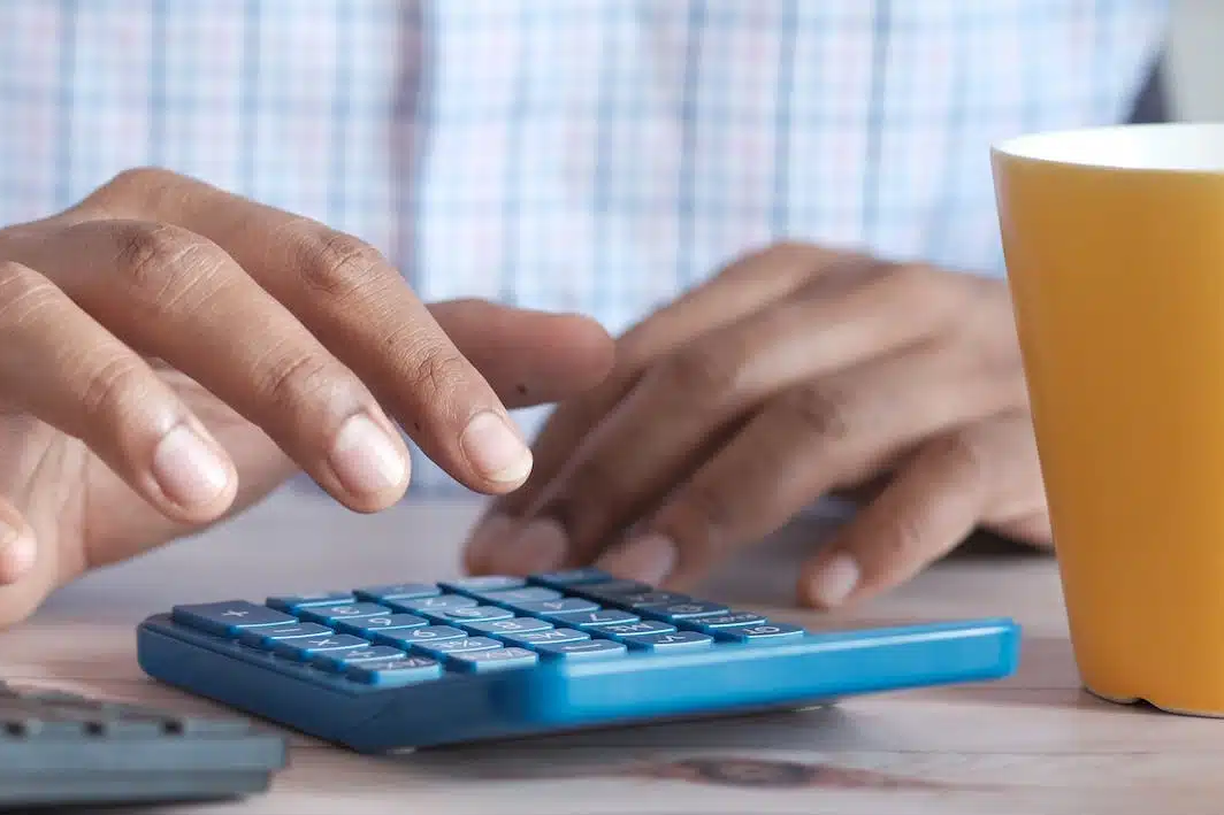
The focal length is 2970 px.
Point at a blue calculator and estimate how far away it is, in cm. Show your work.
Location: (536, 659)
Opposite edges: (138, 659), (1017, 659)
Span in the image = 1017 − 138 = 879 px
Real span ≈ 14.5 cm
Depth = focal length × real span / span in the image = 2970 × 14.5 / 879 = 49.0 cm
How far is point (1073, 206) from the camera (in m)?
0.492
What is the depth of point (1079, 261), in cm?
49.4
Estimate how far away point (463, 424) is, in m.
0.529
